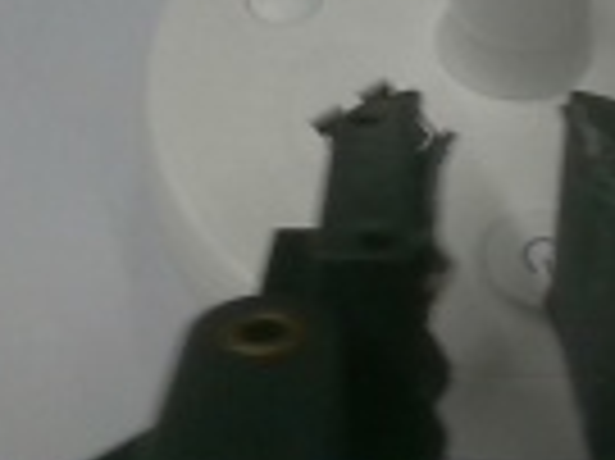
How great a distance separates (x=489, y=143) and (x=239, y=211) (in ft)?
0.122

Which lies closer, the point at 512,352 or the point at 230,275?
the point at 512,352

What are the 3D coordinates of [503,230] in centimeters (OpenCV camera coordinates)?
(2.7, 0.0, 13.4)

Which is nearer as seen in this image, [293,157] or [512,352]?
[512,352]

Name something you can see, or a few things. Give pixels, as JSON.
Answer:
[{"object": "small round button", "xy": [535, 257]}]

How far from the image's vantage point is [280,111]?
148 millimetres

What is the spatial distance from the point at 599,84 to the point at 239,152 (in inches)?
2.16

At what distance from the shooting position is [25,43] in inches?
7.85

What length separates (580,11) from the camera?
13.6cm

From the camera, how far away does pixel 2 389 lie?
0.161m

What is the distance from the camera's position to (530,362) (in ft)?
0.370

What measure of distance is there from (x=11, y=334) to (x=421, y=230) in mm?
102

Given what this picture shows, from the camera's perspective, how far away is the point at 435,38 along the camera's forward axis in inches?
6.02

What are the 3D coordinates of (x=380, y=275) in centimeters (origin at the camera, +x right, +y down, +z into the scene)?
(0.6, 0.3, 7.9)

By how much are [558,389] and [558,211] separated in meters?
0.020

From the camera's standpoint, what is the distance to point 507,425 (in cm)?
11.8

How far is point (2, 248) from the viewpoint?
0.573 feet
